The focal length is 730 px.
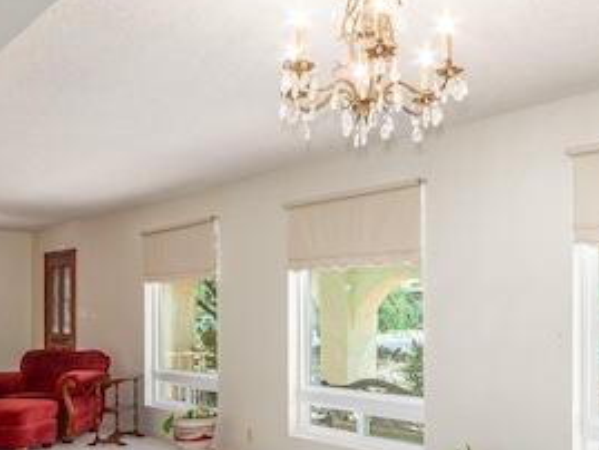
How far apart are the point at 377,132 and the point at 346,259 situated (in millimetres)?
958

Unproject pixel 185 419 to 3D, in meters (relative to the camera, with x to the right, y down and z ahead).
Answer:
(-0.97, 1.69, 6.26)

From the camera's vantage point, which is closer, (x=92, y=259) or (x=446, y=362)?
(x=446, y=362)

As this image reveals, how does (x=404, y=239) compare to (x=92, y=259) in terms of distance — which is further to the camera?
(x=92, y=259)

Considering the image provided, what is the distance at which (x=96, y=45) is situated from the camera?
3.39 m

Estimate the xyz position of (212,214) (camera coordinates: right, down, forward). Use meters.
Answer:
(-0.77, -0.07, 6.77)

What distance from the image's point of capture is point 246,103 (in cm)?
427

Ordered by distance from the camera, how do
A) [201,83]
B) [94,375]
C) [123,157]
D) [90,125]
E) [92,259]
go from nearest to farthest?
1. [201,83]
2. [90,125]
3. [123,157]
4. [94,375]
5. [92,259]

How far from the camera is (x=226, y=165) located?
232 inches

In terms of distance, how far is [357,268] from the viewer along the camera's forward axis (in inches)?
216

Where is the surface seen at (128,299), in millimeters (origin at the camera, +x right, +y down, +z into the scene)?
(-1857, 835, 8107)

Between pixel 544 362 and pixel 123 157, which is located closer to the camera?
pixel 544 362

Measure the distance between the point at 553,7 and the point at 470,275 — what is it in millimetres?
1918

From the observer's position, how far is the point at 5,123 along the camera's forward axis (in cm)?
467

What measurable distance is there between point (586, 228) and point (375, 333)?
1956 mm

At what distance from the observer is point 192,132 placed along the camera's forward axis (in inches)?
193

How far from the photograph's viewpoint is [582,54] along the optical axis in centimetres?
338

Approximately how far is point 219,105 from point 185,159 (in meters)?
1.43

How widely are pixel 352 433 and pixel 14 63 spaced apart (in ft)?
11.1

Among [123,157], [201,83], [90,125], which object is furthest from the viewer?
[123,157]

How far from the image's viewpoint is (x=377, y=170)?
515cm

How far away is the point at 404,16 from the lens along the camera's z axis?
302 centimetres

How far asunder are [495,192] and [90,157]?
300 cm
